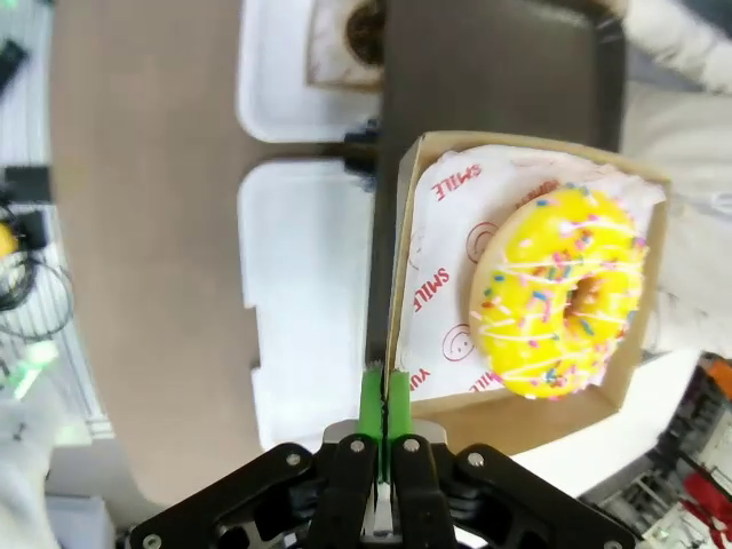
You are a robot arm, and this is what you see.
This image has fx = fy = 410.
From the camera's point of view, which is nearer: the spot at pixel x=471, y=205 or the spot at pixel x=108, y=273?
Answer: spot at pixel x=471, y=205
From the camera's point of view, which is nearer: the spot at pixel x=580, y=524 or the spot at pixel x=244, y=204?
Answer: spot at pixel x=580, y=524
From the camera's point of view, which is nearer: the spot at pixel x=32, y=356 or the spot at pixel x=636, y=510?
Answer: spot at pixel x=32, y=356
